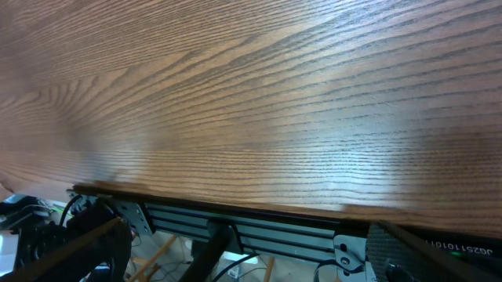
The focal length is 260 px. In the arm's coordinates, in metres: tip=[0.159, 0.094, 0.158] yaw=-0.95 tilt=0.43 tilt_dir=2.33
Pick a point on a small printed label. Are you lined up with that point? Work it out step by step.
Small printed label: at (487, 251)
Spot straight below the gripper: (328, 99)
Offset right in the image ≈ 0.148 m
Offset up in the image ≈ -0.103 m
Image right, in the arm's axes = (cos(yaw), sin(yaw)) = (cos(-0.95), sin(-0.95)) = (0.582, -0.813)
Image up, in the arm's axes = (-sin(yaw), cos(yaw)) = (0.813, 0.582)
Move = offset right · image right + offset up · image up = 0.148 · (0.582, -0.813) + (-0.103) · (0.813, 0.582) = (0.002, -0.180) m
New position = tip + move = (0.159, 0.094) + (0.002, -0.180) = (0.161, -0.086) m
Length of the move = √(0.002² + (-0.180)²) = 0.180 m
Lined up (within 0.02 m)? 0.180 ≥ 0.02, so no
